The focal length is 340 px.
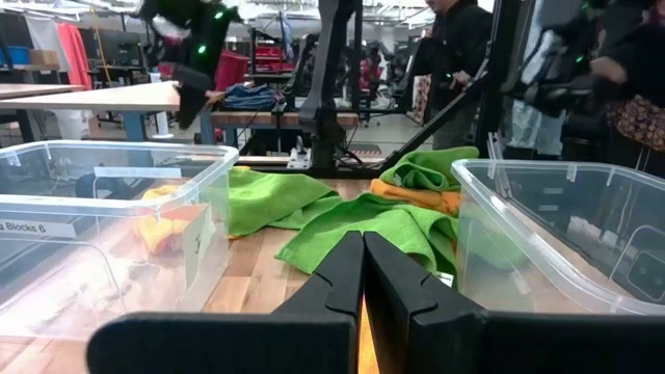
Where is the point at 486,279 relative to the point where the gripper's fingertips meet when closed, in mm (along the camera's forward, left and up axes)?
(184, -123, -60)

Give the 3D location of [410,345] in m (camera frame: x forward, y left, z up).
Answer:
(0.061, -0.014, -0.028)

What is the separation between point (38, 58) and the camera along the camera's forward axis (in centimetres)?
335.4

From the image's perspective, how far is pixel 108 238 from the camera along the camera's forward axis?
247 millimetres

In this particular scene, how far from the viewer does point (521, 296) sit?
0.23 m

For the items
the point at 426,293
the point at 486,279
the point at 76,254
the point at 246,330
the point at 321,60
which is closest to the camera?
the point at 246,330

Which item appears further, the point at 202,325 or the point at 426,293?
the point at 426,293

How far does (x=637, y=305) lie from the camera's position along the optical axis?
0.14 meters

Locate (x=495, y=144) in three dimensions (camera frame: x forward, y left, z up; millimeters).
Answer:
(722, -344, 97)

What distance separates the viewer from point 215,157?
0.40 m

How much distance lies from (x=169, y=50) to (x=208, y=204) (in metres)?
0.33

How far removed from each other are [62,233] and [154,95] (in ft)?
5.21

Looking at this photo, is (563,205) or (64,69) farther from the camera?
(64,69)

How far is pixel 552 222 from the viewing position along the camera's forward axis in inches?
15.71

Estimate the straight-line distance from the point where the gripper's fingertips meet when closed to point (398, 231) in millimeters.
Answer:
291

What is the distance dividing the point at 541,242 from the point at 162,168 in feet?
1.29

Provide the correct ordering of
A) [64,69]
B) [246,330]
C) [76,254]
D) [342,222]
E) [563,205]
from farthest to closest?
[64,69] → [342,222] → [563,205] → [76,254] → [246,330]

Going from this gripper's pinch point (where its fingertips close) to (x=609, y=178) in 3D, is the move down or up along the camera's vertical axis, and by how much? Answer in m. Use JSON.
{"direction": "up", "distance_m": 0.032}

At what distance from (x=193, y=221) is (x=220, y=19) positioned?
387 mm

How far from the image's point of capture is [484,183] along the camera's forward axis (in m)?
0.37

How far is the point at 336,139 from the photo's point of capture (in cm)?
75.3

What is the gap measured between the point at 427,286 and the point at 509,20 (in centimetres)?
67.3

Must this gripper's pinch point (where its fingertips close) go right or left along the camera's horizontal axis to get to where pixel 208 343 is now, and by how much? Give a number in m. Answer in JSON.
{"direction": "left", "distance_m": 0.023}

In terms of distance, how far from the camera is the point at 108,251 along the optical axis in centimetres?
25.5

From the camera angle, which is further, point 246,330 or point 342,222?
point 342,222

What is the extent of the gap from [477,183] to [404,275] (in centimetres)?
23.2

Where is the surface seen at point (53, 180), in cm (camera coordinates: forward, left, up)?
(40.6, 34.3, 1.2)
